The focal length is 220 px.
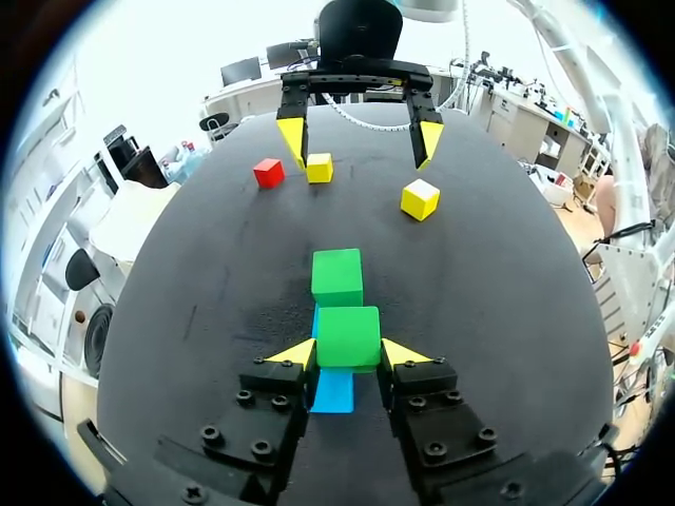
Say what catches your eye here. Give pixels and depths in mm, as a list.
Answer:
- blue cube [334, 392]: 119 mm

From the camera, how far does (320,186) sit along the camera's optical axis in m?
0.287

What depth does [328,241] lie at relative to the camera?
0.228 metres

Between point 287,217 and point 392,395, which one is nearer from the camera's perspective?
point 392,395

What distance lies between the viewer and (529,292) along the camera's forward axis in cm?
17.5

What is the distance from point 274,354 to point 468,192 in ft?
0.999

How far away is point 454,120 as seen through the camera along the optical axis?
455 millimetres

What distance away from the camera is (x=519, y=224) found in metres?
0.232

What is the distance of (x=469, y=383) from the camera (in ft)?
0.447

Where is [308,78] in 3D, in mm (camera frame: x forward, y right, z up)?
(145, -34, 156)

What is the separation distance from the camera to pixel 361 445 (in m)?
0.118

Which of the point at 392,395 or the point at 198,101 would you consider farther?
the point at 198,101

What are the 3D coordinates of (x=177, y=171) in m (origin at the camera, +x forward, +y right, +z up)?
(1.363, -1.437, 0.730)

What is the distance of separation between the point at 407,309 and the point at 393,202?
0.135m

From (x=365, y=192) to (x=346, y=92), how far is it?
0.427 ft

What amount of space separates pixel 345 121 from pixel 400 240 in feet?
1.199

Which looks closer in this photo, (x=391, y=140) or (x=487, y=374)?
(x=487, y=374)

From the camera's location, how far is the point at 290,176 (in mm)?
308
